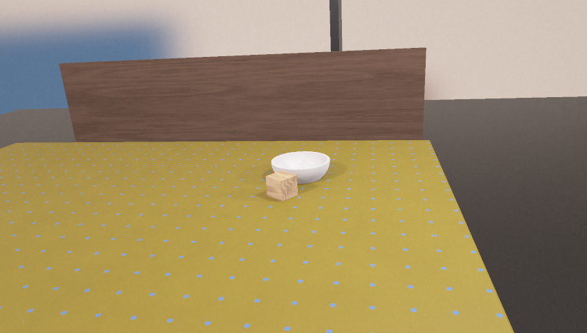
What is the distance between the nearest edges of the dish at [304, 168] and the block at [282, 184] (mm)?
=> 16
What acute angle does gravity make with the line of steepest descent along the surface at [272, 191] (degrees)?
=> 0
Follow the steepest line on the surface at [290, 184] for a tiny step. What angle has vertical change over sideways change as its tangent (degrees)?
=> 90
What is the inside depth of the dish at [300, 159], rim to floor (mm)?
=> 25
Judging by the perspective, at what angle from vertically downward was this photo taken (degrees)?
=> 71
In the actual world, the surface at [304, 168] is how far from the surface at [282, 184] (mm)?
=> 135
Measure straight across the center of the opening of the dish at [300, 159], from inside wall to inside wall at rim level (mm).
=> 85
